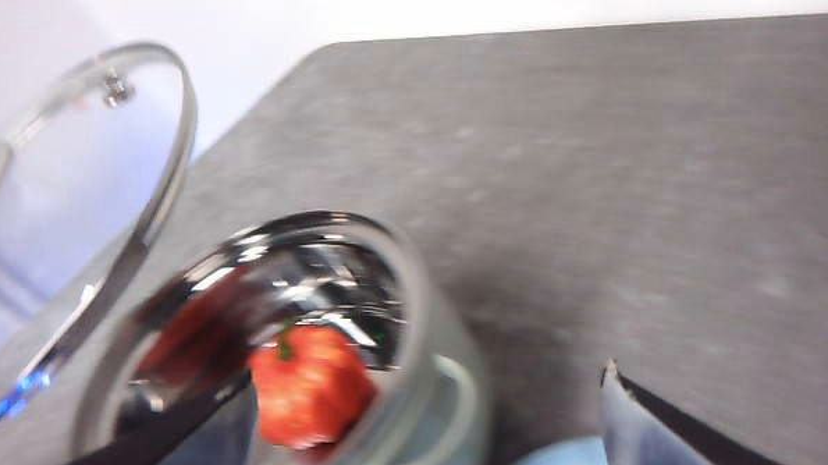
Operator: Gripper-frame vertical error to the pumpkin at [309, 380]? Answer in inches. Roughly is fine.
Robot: 5 in down
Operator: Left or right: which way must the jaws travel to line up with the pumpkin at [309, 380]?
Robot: Left
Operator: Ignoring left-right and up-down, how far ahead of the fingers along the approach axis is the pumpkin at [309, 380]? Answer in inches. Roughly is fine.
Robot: 9 in
